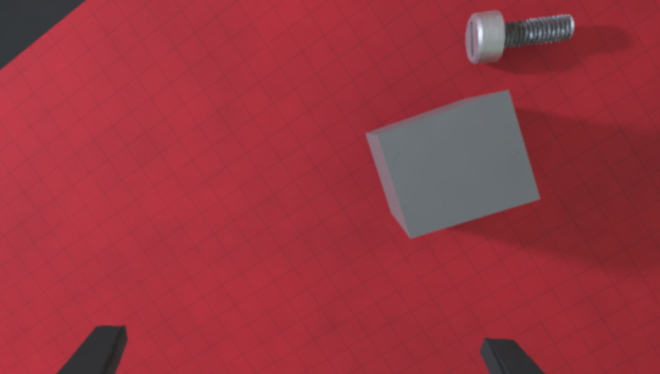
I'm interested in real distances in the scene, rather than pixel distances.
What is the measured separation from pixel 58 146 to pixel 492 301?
251 millimetres

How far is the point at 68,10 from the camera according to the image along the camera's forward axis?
0.883 metres

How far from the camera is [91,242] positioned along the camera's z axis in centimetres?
25.9

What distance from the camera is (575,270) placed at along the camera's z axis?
263 mm

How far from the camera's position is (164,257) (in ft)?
0.855

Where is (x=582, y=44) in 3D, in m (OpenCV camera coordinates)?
(0.119, -0.068, 0.250)

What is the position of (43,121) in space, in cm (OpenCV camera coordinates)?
(-16.0, -3.7, 25.1)

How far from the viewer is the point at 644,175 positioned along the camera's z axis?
0.846 ft

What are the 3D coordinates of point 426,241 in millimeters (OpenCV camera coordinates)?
(49, 29, 261)

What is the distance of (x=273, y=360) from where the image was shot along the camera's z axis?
10.57 inches

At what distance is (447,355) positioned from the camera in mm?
269

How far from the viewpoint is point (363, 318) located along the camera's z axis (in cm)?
26.6

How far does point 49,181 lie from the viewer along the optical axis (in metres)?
0.255
